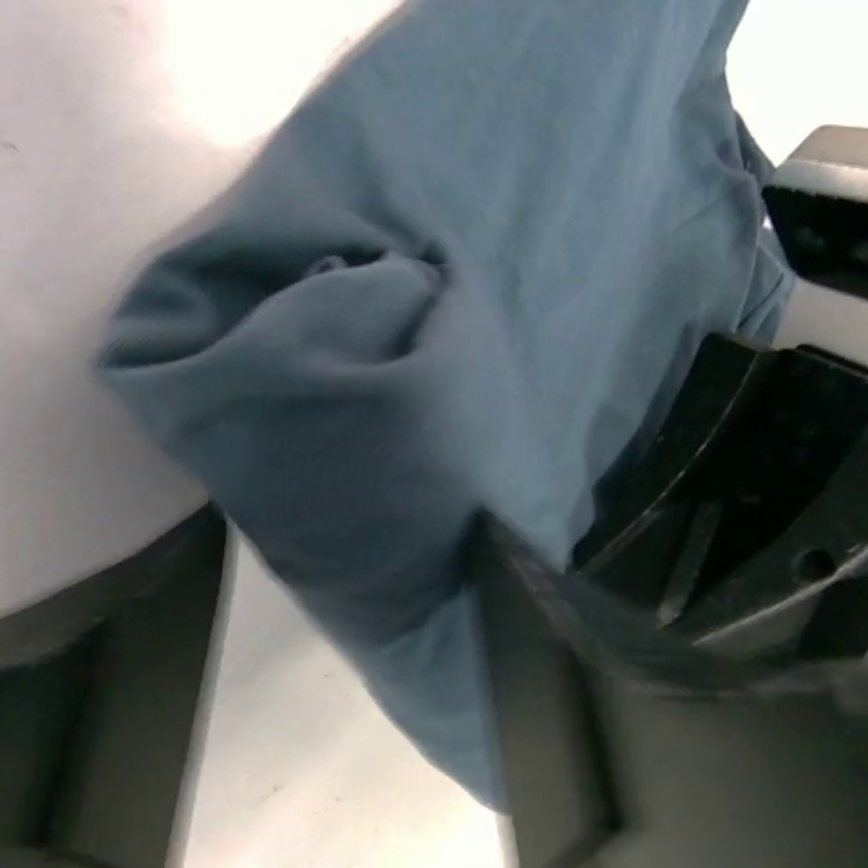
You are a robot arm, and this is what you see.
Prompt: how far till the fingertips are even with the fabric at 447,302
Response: 1.0 inches

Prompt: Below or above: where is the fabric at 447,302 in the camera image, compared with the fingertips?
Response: above

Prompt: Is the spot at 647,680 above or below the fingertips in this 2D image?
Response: below

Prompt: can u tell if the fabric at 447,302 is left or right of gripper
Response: right

